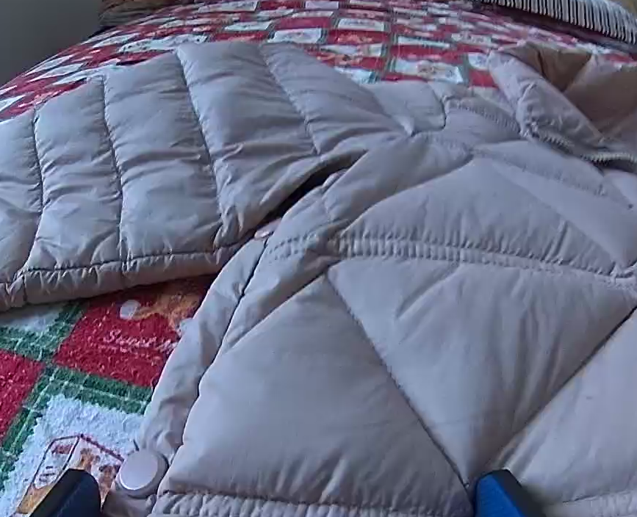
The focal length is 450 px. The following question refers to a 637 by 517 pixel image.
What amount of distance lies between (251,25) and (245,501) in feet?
2.38

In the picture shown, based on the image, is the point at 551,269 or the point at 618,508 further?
the point at 551,269

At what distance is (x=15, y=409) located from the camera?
12.4 cm

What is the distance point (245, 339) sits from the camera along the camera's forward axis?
0.391 feet

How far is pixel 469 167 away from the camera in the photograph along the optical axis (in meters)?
0.18

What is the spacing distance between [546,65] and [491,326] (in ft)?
0.85

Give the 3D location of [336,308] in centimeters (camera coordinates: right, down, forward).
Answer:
(0.5, 1.4, 12.6)

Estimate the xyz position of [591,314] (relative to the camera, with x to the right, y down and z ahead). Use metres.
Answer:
(0.083, 0.013, 0.120)

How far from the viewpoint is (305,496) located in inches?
3.30

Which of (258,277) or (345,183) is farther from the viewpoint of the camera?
(345,183)

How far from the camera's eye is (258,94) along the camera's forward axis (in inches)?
8.01

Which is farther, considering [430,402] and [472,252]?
[472,252]

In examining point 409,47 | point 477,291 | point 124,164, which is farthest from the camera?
point 409,47

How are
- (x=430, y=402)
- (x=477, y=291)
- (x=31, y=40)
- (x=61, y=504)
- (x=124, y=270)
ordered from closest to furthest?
1. (x=61, y=504)
2. (x=430, y=402)
3. (x=477, y=291)
4. (x=124, y=270)
5. (x=31, y=40)

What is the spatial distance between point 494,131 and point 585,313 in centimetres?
13.8

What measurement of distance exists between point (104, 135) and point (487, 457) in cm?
21.0

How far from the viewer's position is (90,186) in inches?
7.45

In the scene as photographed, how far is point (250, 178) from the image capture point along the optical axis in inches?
6.92

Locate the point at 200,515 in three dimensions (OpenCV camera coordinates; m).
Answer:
(-0.025, 0.053, 0.082)

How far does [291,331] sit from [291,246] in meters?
0.04

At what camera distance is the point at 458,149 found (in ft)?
0.65

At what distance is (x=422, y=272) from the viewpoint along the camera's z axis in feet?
0.44
